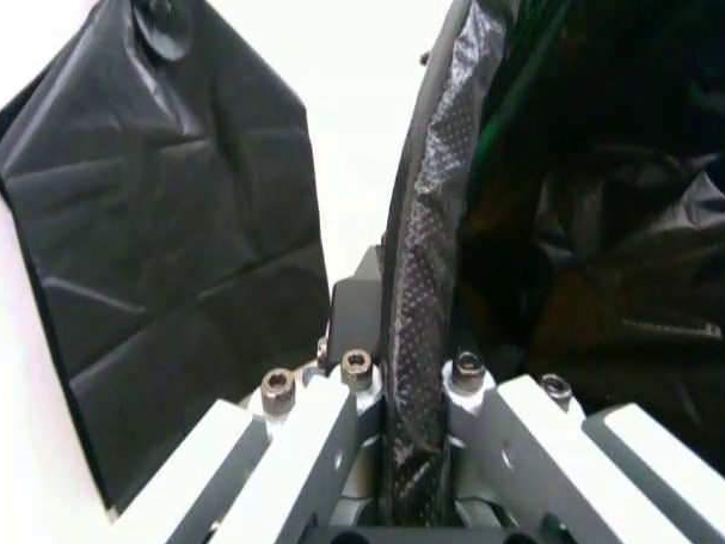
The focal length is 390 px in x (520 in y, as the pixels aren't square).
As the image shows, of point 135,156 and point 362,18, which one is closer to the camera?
point 135,156

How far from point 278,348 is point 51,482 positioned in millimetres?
238

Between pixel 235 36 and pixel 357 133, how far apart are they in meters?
0.257

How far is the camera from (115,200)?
331 mm

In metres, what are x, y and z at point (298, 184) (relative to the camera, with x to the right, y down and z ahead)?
(-0.081, -0.082, 0.483)

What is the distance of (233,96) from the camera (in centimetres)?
41.7

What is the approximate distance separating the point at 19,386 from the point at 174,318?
0.126 meters

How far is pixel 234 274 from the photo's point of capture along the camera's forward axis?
0.431 metres

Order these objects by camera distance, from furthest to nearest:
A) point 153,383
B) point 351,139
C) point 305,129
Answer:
point 351,139 > point 305,129 > point 153,383

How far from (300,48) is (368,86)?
153 mm

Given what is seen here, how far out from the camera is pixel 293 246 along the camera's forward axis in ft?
1.598

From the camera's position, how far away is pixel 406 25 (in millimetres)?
730

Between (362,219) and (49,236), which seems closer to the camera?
(49,236)

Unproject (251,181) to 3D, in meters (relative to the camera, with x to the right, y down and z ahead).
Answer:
(-0.127, -0.077, 0.437)

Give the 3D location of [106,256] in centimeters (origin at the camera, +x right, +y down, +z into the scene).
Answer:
(-22.2, -1.0, 32.8)

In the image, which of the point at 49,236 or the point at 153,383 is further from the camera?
the point at 153,383

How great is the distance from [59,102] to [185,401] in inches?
9.16

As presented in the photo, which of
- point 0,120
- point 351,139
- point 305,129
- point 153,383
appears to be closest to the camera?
point 0,120

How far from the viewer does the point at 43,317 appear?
32.1cm

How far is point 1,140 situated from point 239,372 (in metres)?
0.265

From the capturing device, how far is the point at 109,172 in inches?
12.86

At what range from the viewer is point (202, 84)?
15.49 inches

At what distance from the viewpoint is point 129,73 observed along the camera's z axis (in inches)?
13.32
